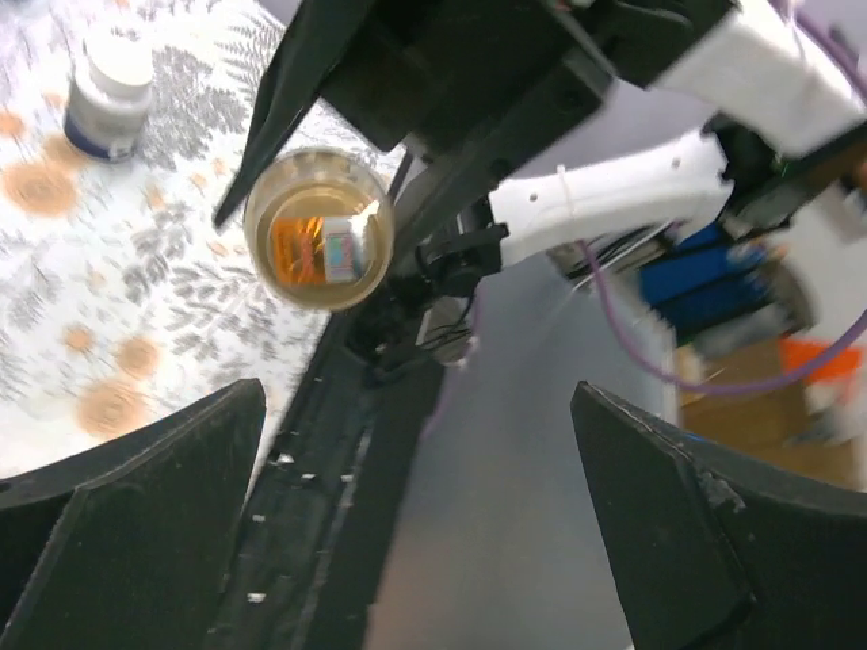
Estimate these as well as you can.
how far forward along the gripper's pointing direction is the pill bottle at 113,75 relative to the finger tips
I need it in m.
0.275m
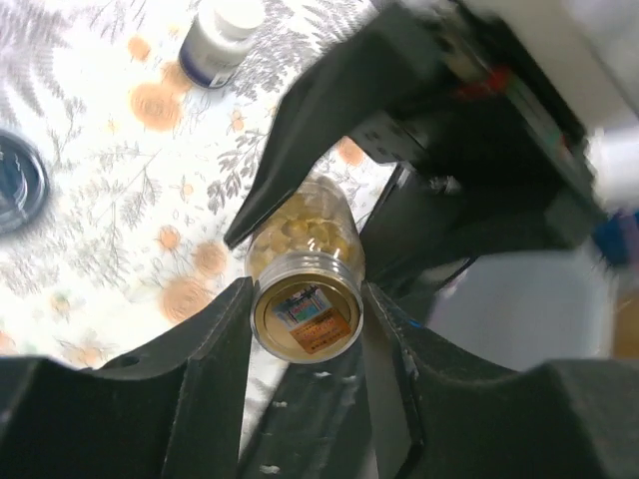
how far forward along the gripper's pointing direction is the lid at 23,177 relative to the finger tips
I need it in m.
0.122m
